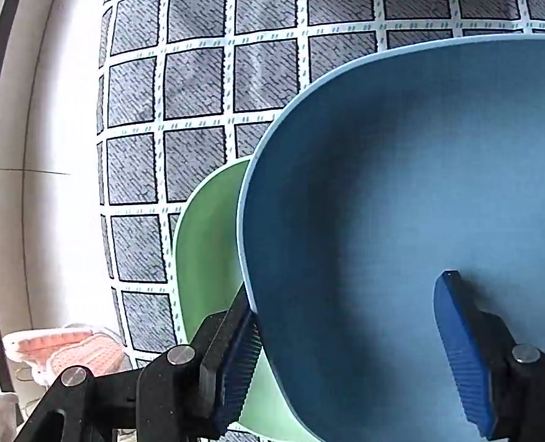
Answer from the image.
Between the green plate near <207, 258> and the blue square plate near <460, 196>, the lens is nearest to the blue square plate.
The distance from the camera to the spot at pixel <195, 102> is twenty centimetres.
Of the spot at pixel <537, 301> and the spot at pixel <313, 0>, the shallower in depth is the spot at pixel <537, 301>.
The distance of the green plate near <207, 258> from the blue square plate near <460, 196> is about twelve centimetres.
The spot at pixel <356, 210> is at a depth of twelve centimetres.
